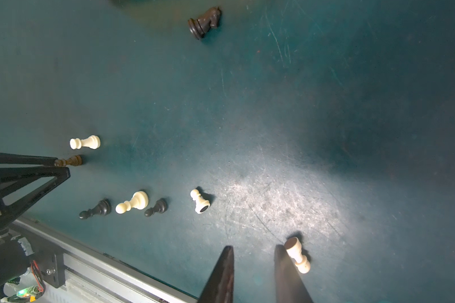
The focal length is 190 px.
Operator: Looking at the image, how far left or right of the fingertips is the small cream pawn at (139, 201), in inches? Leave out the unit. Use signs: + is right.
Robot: -5.4
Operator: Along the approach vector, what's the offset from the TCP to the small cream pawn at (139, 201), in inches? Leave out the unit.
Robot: 4.9
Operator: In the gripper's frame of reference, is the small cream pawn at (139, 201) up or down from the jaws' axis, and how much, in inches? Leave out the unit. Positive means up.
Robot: -2.9
